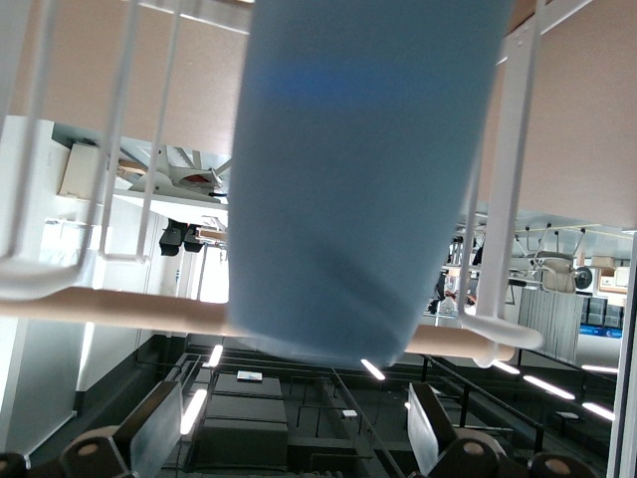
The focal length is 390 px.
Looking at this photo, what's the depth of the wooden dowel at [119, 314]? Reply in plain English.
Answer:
The depth is 15cm.
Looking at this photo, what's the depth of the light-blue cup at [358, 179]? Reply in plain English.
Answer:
The depth is 11cm.
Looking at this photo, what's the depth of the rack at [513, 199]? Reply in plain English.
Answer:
The depth is 15cm.
